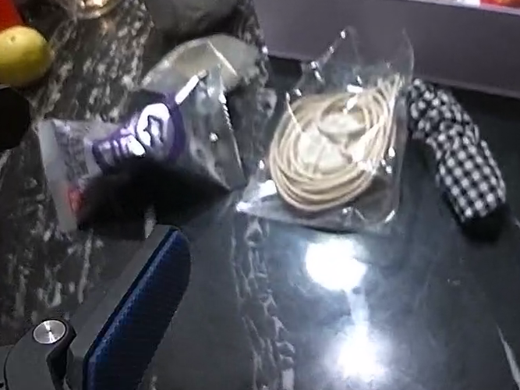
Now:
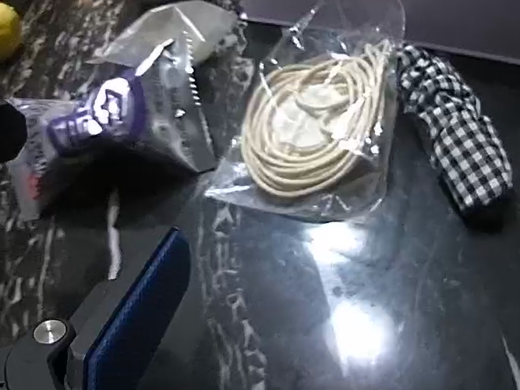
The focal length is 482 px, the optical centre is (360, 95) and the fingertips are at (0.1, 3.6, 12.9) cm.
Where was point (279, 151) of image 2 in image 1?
[304, 171]
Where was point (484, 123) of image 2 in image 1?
[482, 147]
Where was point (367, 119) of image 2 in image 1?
[381, 144]
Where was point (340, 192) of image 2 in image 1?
[359, 206]
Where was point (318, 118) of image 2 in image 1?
[338, 142]
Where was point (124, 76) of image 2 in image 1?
[163, 103]
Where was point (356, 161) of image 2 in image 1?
[372, 179]
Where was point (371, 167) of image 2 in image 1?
[385, 184]
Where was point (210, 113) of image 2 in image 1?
[239, 137]
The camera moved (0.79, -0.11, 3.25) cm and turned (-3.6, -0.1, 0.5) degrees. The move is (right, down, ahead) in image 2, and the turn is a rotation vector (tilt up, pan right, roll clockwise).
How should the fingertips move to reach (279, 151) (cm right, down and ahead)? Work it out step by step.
In image 1: (304, 171)
Lens distortion: small
Corrected for the turn = (304, 171) rotated by (3.6, 0.1, -0.5) degrees = (306, 141)
Shift in x = 306 - 279 = 27 px
Pixels from centre = 306 - 360 = -54 px
Depth = (focal length * move right - pixels from centre * move ahead) / shift = (482 * 0.79 - (-54) * 3.25) / 27 = (380.78 - (-175.5)) / 27 = 556.28 / 27 = 20.6 cm
Right of the camera = (x - centre x) * depth / focal length = (279 - 360) * 20.6 / 482 = -3.5 cm
Down from the camera = (y - centre y) * depth / focal length = (151 - 95) * 20.6 / 482 = 2.4 cm
Offset = (right, down, depth) - fingertips = (-3.5, 2.4, 20.6) - (0.1, 3.6, 12.9) = (-3.6, -1.2, 7.7) cm
Would closing now pinch that exact spot? no
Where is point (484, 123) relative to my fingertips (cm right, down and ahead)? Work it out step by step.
In image 1: (482, 147)
Lens distortion: small
Corrected for the turn = (482, 147) rotated by (3.6, 0.1, -0.5) degrees = (483, 115)
Shift in y = 115 - 123 = -8 px, too small to triangulate
Depth by eye: about 19.6 cm
Right of the camera: about 5.2 cm
Down from the camera: about 1.2 cm
Offset = (right, down, depth) - fingertips = (5.2, 1.2, 19.6) - (0.1, 3.6, 12.9) = (5.1, -2.4, 6.7) cm
Would closing now pinch that exact spot? no
